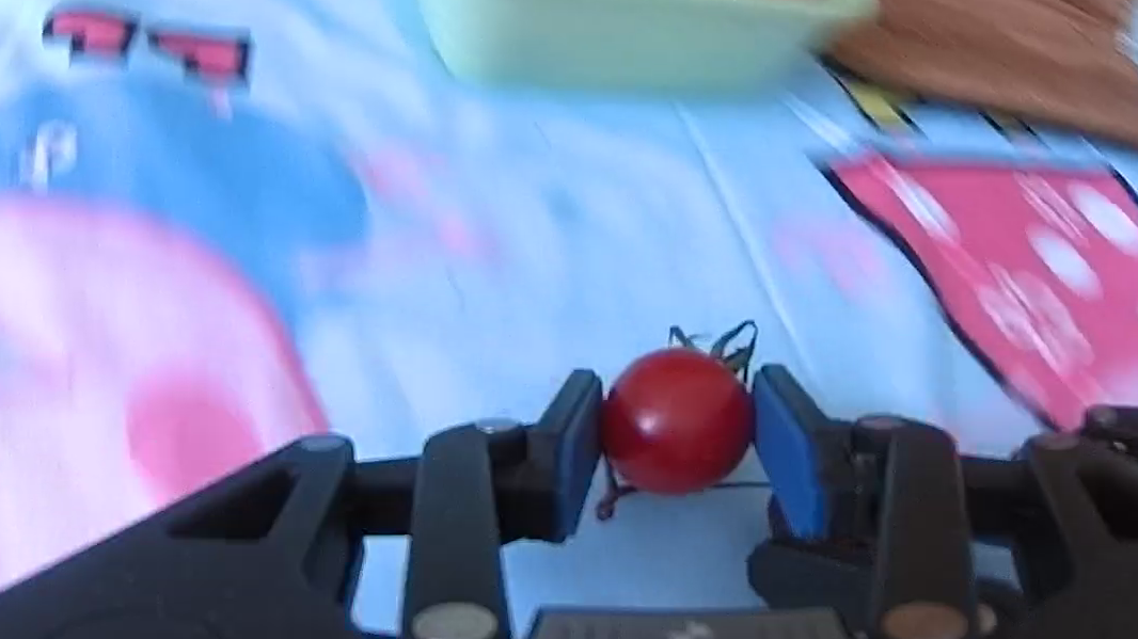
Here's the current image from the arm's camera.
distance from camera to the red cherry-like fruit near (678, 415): 141 millimeters
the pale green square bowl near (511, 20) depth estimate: 230 millimeters
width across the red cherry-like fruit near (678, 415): 29 millimeters
